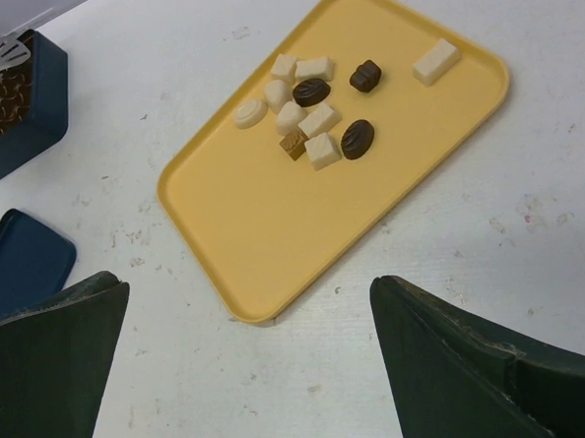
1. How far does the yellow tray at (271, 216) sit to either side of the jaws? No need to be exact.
Right by 2 cm.
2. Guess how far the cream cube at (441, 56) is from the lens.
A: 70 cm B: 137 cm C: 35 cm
C
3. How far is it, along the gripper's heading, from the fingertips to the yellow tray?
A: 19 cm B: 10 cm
A
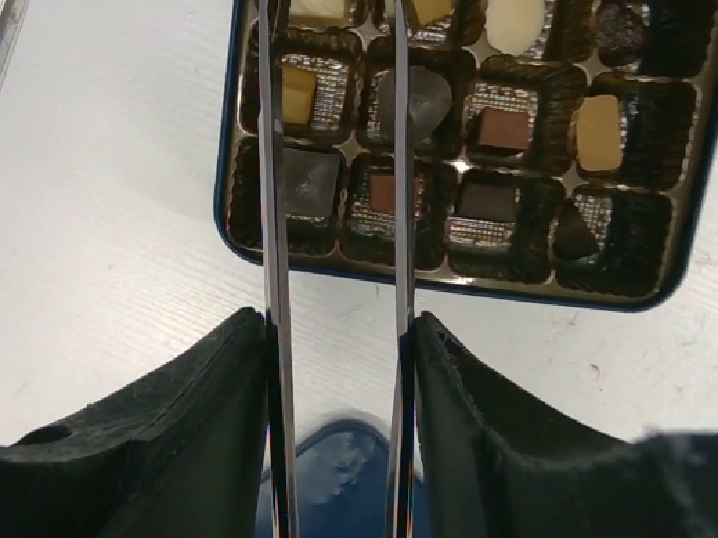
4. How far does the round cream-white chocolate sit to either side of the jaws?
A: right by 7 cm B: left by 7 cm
A
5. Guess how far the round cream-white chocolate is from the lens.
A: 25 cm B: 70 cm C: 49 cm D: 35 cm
A
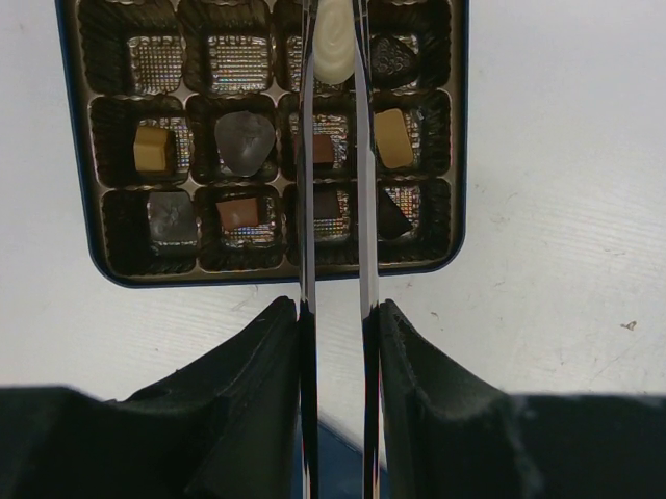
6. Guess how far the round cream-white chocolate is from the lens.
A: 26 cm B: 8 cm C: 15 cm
C
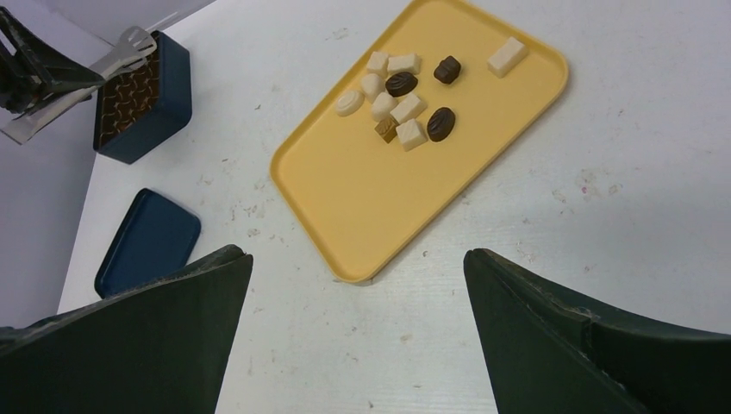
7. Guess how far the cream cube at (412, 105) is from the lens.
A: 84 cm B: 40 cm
B
